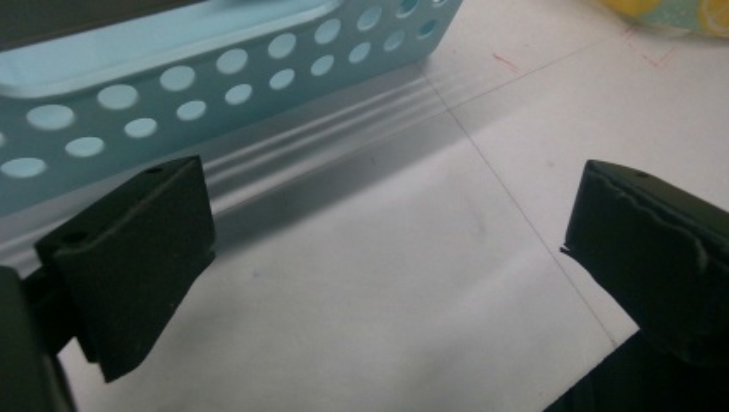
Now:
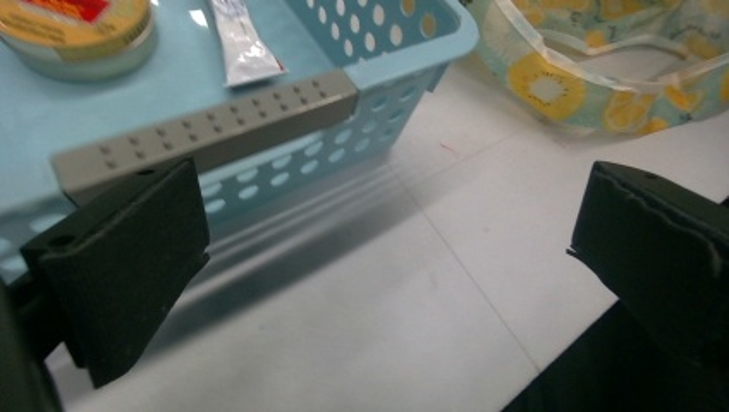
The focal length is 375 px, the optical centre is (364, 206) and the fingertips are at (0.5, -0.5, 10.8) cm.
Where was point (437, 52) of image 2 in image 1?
out of view
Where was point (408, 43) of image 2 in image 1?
out of view
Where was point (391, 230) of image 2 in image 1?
[427, 159]
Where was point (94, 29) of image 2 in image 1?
out of view
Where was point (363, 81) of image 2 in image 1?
out of view
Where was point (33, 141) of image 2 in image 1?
out of view
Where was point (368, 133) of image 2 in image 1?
[404, 20]
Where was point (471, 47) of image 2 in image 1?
out of view
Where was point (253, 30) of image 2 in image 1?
out of view
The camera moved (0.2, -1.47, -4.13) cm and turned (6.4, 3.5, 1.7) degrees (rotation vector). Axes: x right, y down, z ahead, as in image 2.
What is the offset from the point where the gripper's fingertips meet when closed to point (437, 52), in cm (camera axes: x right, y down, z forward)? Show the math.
Match in image 1: out of view, so can't triangulate
Depth ≈ 13.1 cm
Right of the camera = (x - centre x) × depth / focal length = (437 - 364) × 13.1 / 375 = 2.6 cm
Down from the camera = (y - centre y) × depth / focal length = (52 - 206) × 13.1 / 375 = -5.4 cm
From the fingertips = (right, down, depth) - fingertips = (2.6, -5.4, 13.1) - (0.5, -0.5, 10.8) = (2.1, -4.9, 2.3) cm
Between the fingers? no
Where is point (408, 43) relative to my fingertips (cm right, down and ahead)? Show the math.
Match in image 1: out of view, so can't triangulate
Depth ≈ 17.0 cm
Right of the camera = (x - centre x) × depth / focal length = (408 - 364) × 17.0 / 375 = 2.0 cm
Down from the camera = (y - centre y) × depth / focal length = (43 - 206) × 17.0 / 375 = -7.4 cm
From the fingertips = (right, down, depth) - fingertips = (2.0, -7.4, 17.0) - (0.5, -0.5, 10.8) = (1.5, -6.9, 6.2) cm
Between the fingers? no
